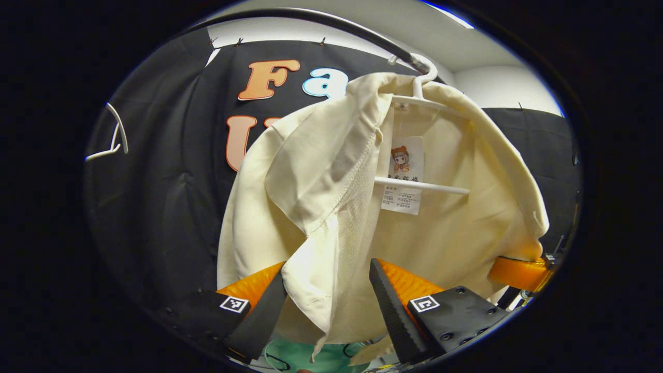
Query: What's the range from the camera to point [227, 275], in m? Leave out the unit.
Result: 0.198
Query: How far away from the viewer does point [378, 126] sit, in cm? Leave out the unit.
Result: 13.0
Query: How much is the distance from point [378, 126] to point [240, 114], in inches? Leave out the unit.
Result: 31.7
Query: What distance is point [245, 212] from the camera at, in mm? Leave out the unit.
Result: 163
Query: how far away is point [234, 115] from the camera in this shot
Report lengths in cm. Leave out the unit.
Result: 65.6
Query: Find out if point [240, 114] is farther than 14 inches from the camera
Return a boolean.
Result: true
